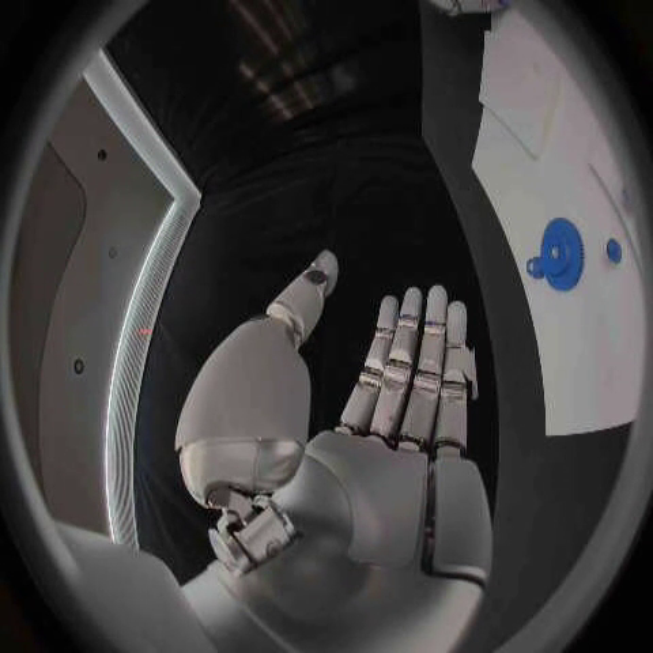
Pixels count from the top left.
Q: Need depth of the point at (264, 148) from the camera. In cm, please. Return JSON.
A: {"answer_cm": 110.7}
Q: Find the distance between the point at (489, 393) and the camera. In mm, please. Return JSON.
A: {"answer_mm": 393}
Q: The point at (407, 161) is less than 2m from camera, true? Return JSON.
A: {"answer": true}
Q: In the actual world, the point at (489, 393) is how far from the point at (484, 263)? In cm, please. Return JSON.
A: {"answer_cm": 32.2}
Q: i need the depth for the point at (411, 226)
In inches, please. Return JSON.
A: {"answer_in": 24.9}
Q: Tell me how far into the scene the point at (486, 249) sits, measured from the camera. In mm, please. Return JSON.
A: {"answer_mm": 243}
